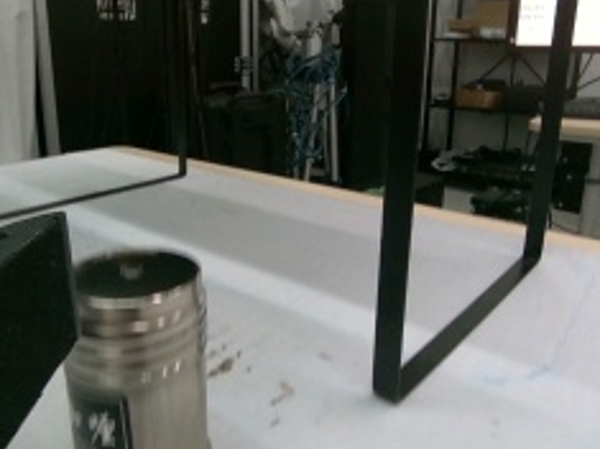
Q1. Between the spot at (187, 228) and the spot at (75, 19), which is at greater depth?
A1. Ranking the spot at (187, 228) and the spot at (75, 19) by depth, the farther comes out as the spot at (75, 19).

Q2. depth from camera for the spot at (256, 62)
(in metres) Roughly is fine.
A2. Relative to the camera, the spot at (256, 62) sits at a depth of 2.75 m.

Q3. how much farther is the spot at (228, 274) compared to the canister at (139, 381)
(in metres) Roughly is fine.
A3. The depth of the spot at (228, 274) minus the depth of the canister at (139, 381) comes out to 0.20 m.

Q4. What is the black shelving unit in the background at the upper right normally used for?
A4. It is normally used for storing items.

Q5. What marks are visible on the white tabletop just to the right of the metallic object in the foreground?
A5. Brownish smudges or stains

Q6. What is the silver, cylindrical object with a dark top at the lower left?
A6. A metal canister

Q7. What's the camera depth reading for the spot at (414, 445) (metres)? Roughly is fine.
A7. Measured from the camera, the spot at (414, 445) is 0.21 m away.

